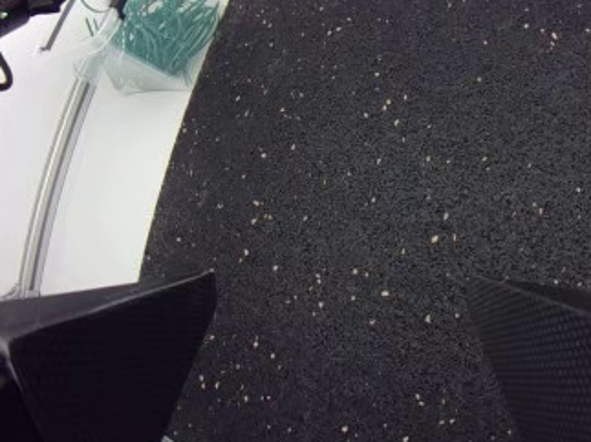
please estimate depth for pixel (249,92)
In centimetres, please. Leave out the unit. 46.0
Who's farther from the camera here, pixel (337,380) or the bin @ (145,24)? bin @ (145,24)
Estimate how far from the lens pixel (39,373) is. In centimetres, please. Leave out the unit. 4.7
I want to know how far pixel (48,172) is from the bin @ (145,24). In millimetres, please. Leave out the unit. 389
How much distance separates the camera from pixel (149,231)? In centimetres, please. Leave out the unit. 50.6
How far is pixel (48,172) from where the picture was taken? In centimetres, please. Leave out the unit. 69.8
